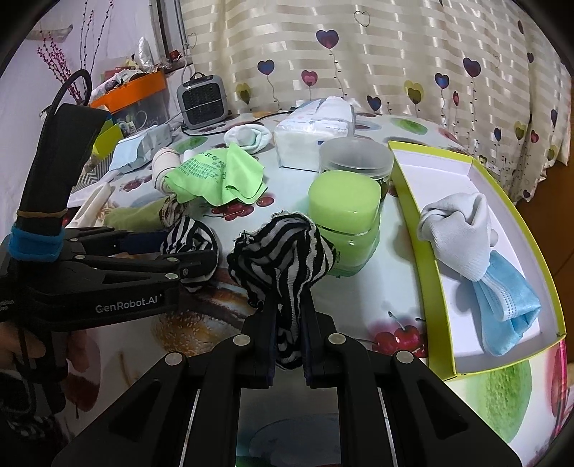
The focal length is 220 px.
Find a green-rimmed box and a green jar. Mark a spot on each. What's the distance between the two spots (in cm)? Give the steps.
Green-rimmed box: at (427, 174), depth: about 24.8 cm
Green jar: at (343, 200), depth: about 13.0 cm
Gap across the image: about 17.2 cm
Depth gap = 24.8 - 13.0 = 11.8 cm
Straight-line distance = sqrt(gap across the image^2 + depth gap^2) = sqrt(17.2^2 + 11.8^2) = 20.9 cm
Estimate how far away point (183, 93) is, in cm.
39.7
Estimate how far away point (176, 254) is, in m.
0.136
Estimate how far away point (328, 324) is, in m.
0.087
